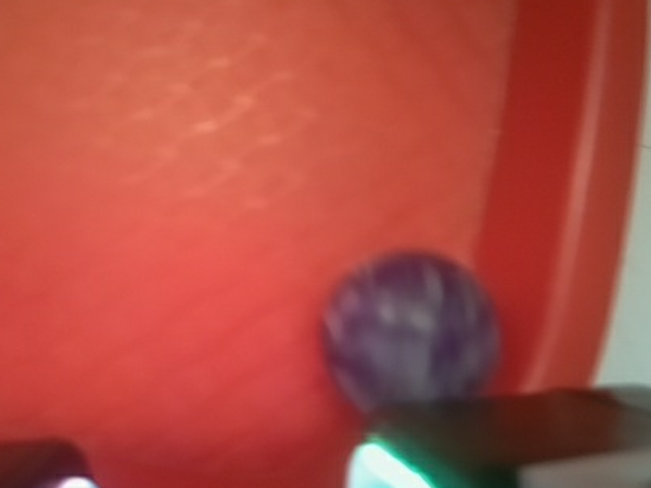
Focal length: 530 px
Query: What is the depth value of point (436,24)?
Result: About 111 millimetres.
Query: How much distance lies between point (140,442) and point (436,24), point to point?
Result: About 100 millimetres.
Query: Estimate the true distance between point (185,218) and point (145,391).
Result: About 33 millimetres.
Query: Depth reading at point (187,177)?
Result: About 98 millimetres.
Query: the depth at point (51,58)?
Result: About 94 millimetres.
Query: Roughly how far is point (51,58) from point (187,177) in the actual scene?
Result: About 35 millimetres.
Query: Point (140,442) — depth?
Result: About 91 millimetres.
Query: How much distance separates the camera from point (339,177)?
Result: About 104 millimetres.
